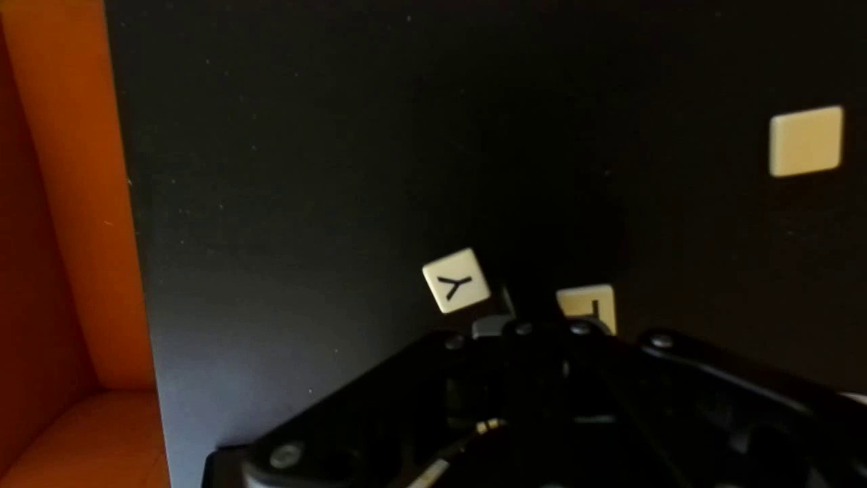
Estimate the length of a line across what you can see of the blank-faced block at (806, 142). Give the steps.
Actual size ≈ 2.0 cm
Opposite edges: (801, 110), (812, 173)
Apparent size = √((812 − 801)² + (173 − 110)²) = 64 px
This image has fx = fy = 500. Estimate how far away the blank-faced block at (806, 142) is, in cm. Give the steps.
Depth = focal length × actual size / apparent size = 500 × 2.0 / 64 = 15.6 cm
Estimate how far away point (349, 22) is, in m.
0.15
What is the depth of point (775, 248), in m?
0.17
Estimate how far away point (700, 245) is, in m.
0.17
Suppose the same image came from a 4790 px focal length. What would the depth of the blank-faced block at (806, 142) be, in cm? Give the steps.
Depth = focal length × actual size / apparent size = 4790 × 2.0 / 64 = 149.7 cm
